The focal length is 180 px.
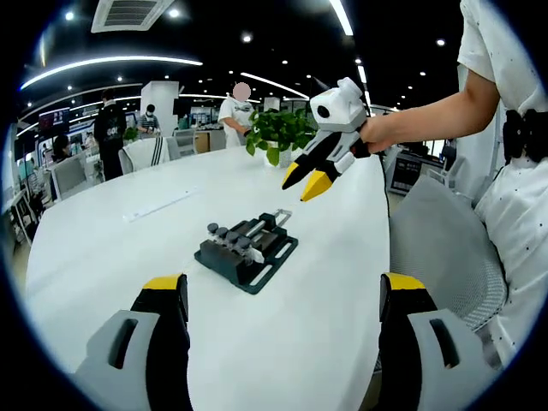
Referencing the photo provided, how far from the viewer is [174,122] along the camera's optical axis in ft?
15.352

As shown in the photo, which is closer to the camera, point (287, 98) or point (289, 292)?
point (289, 292)

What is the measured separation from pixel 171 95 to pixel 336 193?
622.0cm

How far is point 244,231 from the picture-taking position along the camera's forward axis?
34.0 cm

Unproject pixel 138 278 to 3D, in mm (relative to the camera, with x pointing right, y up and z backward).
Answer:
(-242, -138, -215)

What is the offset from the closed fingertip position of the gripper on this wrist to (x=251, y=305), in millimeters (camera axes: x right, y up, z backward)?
(-43, -89, -100)

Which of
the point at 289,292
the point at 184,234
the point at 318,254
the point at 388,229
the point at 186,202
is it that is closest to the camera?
the point at 289,292

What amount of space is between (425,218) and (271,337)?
14.17 inches

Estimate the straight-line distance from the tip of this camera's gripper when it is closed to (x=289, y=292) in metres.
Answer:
0.149

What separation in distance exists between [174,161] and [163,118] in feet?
16.381

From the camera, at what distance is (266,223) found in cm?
35.1

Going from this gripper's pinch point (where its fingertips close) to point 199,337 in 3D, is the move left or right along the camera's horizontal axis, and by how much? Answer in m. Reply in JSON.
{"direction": "left", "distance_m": 0.103}

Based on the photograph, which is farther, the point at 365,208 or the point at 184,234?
the point at 365,208

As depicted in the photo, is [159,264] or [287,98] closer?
[159,264]

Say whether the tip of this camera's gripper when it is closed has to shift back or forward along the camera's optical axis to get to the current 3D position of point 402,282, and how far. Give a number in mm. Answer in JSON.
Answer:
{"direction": "back", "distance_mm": 37}

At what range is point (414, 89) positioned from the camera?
3.718m

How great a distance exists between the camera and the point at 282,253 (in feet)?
1.055

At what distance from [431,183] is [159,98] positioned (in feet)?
20.904

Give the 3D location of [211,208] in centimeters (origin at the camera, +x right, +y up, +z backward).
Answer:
(-18.7, -2.8, -46.7)

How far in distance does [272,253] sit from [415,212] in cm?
33.9

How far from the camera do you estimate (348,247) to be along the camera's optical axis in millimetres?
341

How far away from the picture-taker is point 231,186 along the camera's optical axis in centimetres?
62.6

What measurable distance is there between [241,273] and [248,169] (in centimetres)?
65.0

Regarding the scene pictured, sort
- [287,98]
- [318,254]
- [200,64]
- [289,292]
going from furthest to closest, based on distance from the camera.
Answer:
[287,98] > [200,64] > [318,254] > [289,292]

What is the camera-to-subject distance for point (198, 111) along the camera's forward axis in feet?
18.160

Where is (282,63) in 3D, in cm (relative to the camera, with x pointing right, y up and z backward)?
(8.7, 380.8, -410.0)

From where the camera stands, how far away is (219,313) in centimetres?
19.6
